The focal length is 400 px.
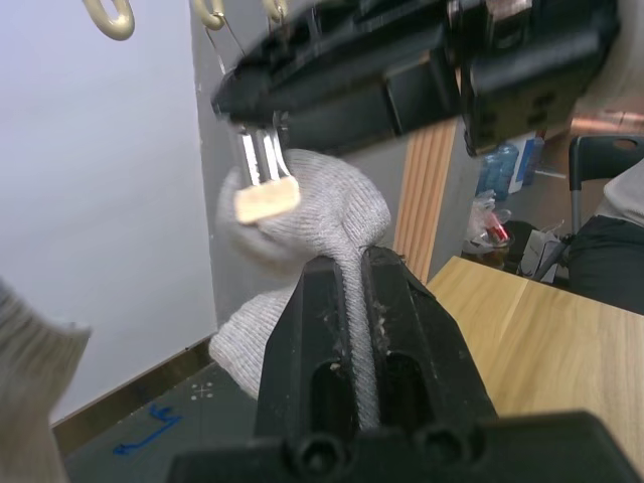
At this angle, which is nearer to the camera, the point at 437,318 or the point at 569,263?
the point at 437,318

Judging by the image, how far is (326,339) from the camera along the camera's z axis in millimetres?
69

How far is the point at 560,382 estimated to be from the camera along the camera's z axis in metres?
0.34

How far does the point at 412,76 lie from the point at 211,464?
0.293 feet

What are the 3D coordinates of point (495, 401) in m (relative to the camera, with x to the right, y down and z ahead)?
(0.137, 0.127, 0.314)

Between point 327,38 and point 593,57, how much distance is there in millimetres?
57

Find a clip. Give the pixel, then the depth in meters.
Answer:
(264, 181), 0.108 meters

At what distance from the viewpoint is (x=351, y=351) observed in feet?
0.24

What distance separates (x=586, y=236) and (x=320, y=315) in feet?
3.52

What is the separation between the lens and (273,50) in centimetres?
9.8

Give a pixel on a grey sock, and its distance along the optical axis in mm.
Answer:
(313, 215), 104 mm

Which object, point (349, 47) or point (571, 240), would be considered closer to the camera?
point (349, 47)

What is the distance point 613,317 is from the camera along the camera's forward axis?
44.2cm

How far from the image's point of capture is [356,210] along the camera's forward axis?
10.8 centimetres

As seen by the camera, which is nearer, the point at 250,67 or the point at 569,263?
the point at 250,67

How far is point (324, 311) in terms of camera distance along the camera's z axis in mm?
76

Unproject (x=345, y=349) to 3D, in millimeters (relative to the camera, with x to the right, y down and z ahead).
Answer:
(4, 18, 68)

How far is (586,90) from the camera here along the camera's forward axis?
0.300ft

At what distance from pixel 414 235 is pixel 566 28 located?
349 millimetres
